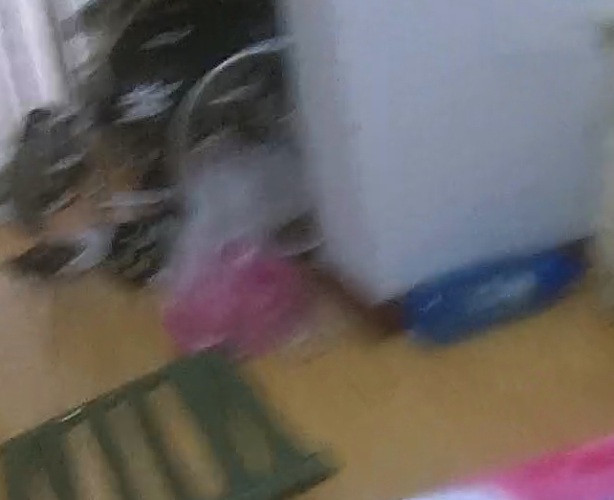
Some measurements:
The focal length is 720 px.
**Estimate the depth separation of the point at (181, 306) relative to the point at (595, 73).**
0.6 ft

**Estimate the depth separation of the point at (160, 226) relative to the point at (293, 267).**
0.9 ft

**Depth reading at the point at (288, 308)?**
4.3 ft

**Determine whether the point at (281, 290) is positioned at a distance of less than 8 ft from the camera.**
yes

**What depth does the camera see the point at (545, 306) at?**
4.0 ft

